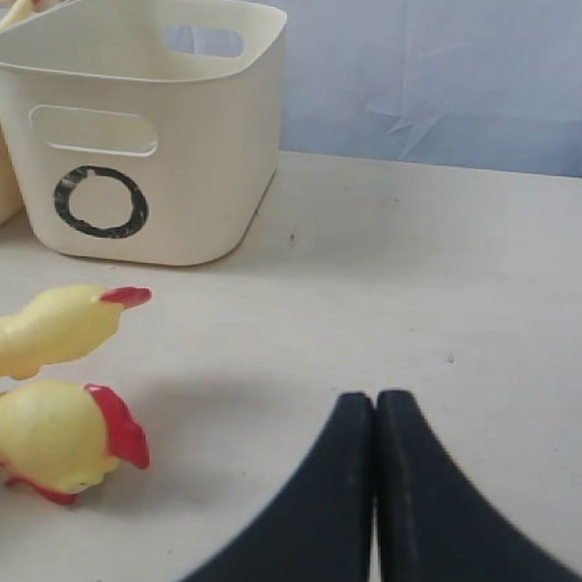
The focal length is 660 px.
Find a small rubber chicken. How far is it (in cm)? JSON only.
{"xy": [55, 434], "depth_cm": 29.5}
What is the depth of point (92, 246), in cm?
47.5
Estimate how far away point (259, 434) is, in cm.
36.3
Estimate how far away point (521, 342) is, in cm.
44.8
